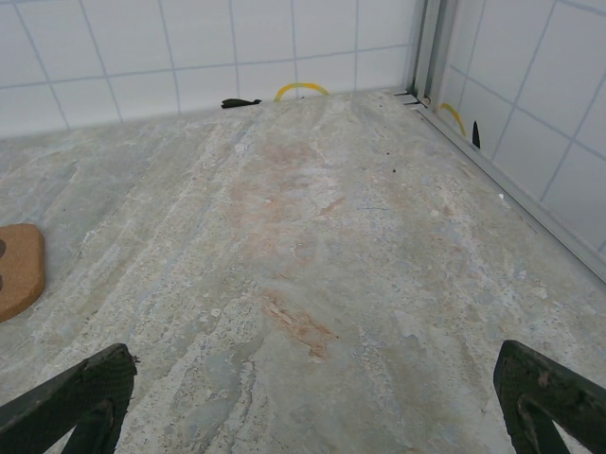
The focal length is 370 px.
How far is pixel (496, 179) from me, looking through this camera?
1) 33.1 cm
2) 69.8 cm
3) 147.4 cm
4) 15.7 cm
1
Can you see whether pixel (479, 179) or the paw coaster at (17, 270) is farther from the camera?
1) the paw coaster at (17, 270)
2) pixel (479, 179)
2
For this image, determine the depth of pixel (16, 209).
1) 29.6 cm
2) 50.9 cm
1
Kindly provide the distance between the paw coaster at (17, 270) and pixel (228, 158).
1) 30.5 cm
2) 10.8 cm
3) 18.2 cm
3
